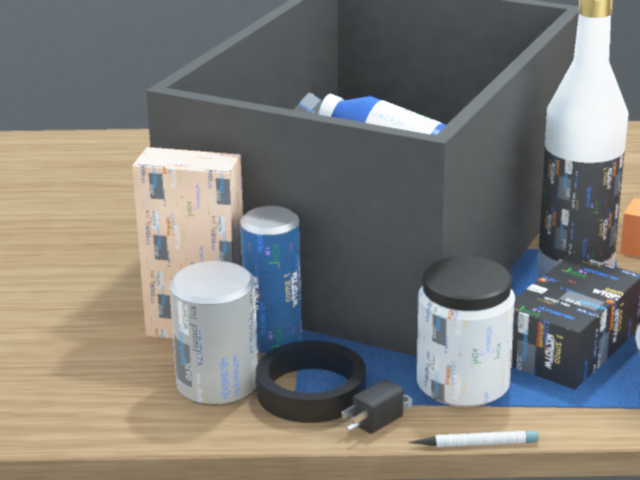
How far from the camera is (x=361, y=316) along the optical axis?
1.363 m

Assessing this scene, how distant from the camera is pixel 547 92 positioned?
1499 mm

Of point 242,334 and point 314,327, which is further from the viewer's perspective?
point 314,327

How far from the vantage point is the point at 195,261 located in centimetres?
134.7

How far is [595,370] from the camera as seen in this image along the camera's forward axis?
132.8 cm

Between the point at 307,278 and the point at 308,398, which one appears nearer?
the point at 308,398

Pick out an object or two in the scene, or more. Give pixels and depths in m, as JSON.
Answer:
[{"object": "bottle", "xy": [584, 151], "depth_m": 1.370}, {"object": "box", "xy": [574, 319], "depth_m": 1.293}]

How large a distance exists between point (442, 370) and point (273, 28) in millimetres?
467

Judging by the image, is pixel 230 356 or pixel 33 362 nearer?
pixel 230 356

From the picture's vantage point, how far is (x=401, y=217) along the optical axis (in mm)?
1296

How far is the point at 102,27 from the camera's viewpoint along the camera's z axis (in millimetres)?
4828

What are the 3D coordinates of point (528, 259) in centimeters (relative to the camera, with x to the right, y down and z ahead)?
(21.8, 2.0, 152.1)

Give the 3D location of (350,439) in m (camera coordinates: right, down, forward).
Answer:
(0.026, 0.170, 1.242)

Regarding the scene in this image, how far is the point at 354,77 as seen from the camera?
5.612ft

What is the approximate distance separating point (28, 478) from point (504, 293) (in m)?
0.432

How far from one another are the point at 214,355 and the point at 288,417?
0.274ft

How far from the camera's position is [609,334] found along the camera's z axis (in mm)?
1332

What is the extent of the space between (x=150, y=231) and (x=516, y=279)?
0.386m
